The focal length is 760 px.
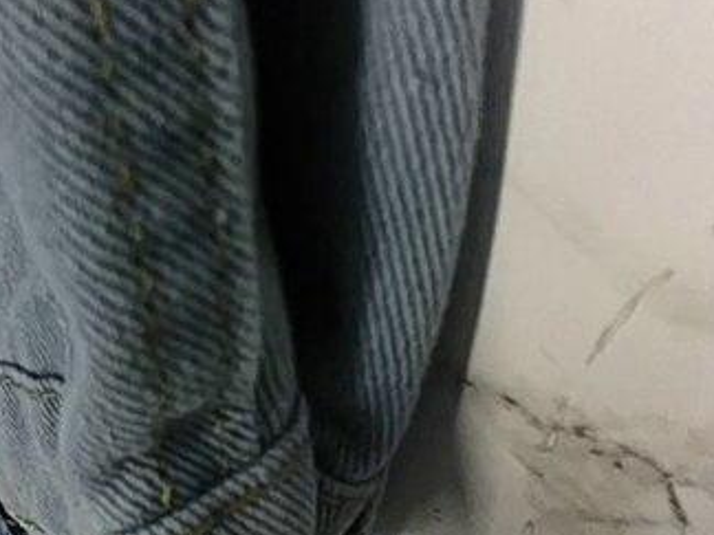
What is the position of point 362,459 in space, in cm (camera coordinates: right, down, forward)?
(0.1, 2.1, 8.2)

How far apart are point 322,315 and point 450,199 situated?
0.018m

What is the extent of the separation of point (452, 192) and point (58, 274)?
3.5cm

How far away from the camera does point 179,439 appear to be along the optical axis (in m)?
0.065

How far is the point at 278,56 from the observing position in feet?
0.221

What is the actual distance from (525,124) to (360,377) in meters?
0.030

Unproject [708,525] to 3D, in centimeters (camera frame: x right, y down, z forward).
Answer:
(3.4, 2.4, 6.5)

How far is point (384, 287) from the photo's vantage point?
0.071m

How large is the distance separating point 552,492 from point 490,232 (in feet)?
0.100

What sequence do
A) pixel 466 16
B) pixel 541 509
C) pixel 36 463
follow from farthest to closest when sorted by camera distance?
pixel 36 463 → pixel 541 509 → pixel 466 16

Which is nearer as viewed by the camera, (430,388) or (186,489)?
(186,489)

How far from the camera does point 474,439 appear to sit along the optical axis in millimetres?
88

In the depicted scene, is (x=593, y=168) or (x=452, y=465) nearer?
(x=593, y=168)

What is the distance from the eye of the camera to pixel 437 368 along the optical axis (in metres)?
0.089

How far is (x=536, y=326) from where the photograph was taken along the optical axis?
7.4 cm

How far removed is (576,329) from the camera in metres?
0.070

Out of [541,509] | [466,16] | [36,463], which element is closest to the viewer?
[466,16]

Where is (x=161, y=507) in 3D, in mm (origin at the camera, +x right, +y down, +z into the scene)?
(-17, 22, 66)

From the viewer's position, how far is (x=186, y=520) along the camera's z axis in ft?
0.216

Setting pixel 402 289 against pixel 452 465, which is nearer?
pixel 402 289

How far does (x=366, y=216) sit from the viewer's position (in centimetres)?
6.9

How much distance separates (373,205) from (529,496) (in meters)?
0.040
